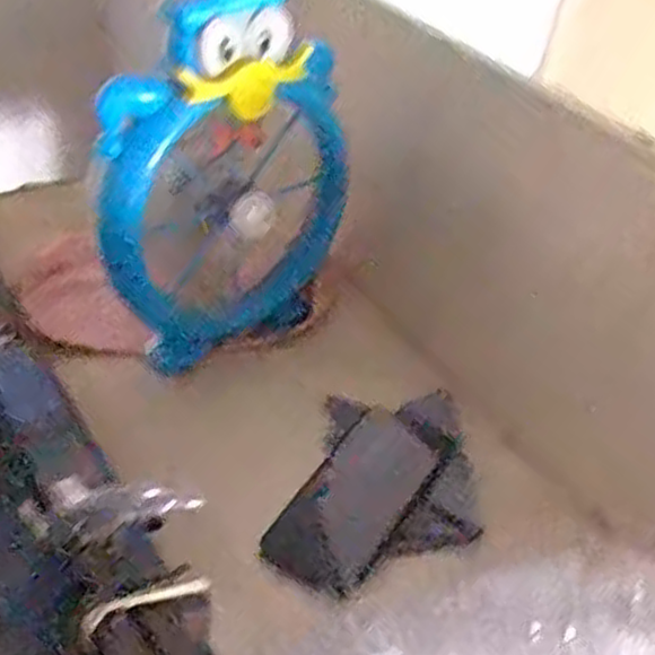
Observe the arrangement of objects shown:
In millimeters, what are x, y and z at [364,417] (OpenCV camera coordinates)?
(30, 73, 685)

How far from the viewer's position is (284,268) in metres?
0.762

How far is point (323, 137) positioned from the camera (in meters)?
0.715

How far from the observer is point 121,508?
16.25 inches

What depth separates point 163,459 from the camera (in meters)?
0.754

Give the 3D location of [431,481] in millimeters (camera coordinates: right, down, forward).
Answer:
(78, 116, 634)

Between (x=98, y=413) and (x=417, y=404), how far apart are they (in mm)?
277

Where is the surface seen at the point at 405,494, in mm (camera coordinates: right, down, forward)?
(58, 123, 623)

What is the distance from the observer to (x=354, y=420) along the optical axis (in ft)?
2.239

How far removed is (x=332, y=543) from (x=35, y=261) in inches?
17.63

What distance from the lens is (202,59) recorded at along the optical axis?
59.1 cm

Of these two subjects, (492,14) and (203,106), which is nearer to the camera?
(203,106)

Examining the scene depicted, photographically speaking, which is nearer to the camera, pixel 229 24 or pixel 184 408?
pixel 229 24

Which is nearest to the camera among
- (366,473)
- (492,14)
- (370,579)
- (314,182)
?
(370,579)

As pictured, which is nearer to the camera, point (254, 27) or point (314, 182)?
point (254, 27)

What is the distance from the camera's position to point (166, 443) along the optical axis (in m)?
0.755

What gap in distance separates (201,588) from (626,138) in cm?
40.2

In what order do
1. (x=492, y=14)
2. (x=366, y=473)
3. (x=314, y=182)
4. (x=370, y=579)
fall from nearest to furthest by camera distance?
(x=370, y=579), (x=366, y=473), (x=314, y=182), (x=492, y=14)

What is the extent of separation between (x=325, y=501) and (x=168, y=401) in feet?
0.678

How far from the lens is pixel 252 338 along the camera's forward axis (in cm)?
77.3

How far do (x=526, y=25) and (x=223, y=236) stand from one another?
1072 mm

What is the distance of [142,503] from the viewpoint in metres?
0.419

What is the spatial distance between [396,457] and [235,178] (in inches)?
10.23
